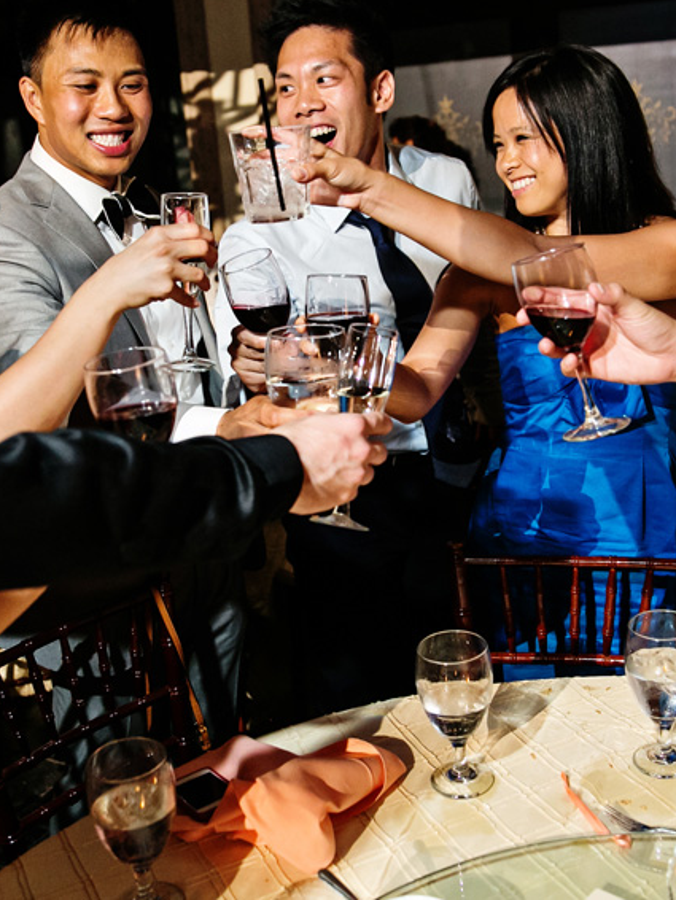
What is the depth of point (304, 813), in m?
1.36
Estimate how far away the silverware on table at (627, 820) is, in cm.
135.7
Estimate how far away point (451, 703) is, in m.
1.47
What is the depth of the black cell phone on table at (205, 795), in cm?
145.3
